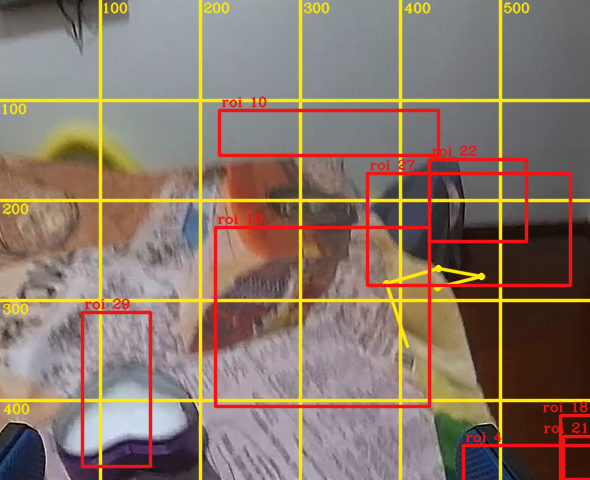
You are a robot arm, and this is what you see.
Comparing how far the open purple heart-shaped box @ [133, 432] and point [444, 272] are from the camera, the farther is point [444, 272].
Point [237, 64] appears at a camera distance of 143 cm.
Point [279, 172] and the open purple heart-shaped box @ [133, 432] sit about 62 cm from each other.
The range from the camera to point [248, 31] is 139 cm.
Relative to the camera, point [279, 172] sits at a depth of 86 cm.
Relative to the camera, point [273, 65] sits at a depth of 146 cm.
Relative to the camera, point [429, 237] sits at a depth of 145 cm.
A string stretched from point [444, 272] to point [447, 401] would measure 116 cm.
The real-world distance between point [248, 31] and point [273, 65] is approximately 13 cm.
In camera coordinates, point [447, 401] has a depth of 37 cm.
